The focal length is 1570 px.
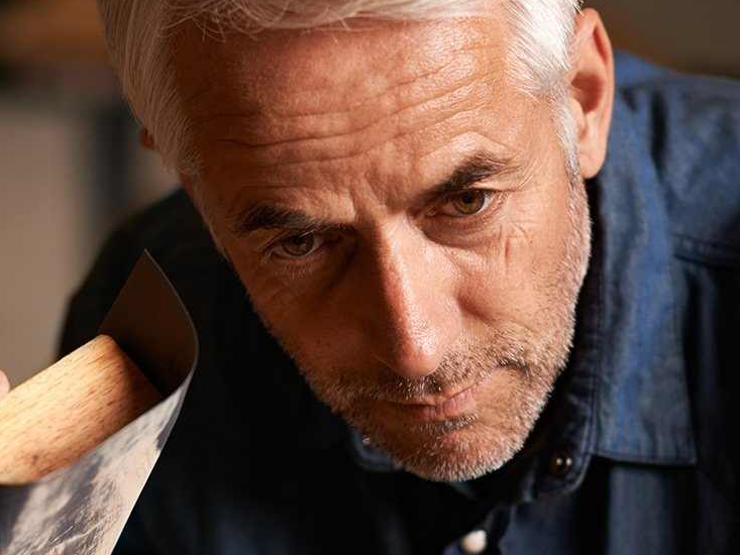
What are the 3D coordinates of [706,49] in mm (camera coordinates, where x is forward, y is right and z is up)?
(5458, 1151, 775)

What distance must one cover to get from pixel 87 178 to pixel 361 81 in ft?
23.3

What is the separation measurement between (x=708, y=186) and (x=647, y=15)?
163 inches

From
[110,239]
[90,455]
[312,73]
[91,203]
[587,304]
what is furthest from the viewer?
[91,203]

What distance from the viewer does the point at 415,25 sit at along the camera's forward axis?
104 cm

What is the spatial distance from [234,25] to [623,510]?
506 millimetres

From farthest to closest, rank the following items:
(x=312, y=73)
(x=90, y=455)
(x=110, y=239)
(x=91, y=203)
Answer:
(x=91, y=203) → (x=110, y=239) → (x=312, y=73) → (x=90, y=455)

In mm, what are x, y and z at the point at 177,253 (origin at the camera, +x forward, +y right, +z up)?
(1488, -183, 22)

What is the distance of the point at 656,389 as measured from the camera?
4.17ft

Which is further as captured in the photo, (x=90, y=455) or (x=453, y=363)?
(x=453, y=363)

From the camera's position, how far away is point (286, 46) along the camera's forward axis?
3.43 ft

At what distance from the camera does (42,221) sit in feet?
25.7

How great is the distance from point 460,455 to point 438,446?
22 mm

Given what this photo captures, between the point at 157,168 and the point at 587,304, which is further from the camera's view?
the point at 157,168

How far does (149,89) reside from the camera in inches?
47.6

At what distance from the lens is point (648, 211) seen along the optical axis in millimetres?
1303

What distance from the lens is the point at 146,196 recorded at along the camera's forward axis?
795 centimetres

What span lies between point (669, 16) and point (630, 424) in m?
4.33

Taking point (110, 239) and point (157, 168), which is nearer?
point (110, 239)

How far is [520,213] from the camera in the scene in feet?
3.64

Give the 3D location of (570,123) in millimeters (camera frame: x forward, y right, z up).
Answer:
(1204, 152, 116)

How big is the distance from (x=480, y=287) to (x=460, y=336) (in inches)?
1.5

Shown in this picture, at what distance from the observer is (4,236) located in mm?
7770
